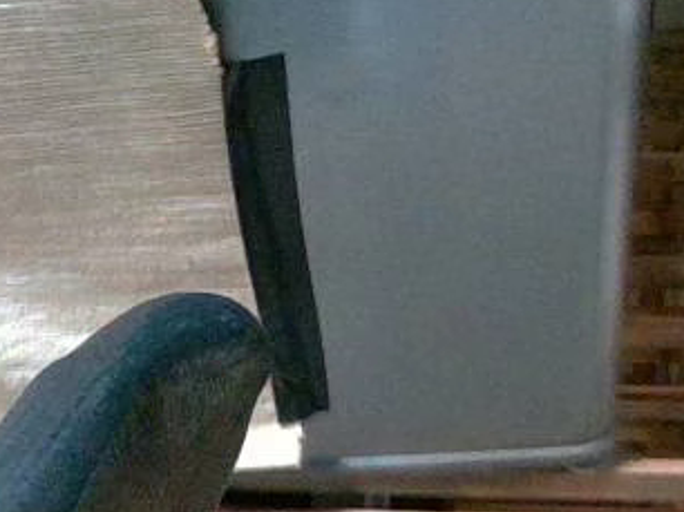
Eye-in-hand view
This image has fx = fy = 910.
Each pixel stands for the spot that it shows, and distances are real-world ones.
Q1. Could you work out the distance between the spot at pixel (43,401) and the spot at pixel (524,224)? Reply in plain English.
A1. ~20.3 cm

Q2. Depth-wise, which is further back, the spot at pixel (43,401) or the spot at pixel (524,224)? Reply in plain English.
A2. The spot at pixel (524,224), it's more distant.

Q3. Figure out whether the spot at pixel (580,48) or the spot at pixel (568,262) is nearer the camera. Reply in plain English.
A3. The spot at pixel (580,48) is the nearer one.

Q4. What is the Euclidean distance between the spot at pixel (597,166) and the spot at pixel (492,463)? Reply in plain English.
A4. 11.0 cm or so.

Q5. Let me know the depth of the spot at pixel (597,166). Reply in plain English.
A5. 25.6 cm.

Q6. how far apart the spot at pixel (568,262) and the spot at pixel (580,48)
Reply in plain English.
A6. ~6.9 cm

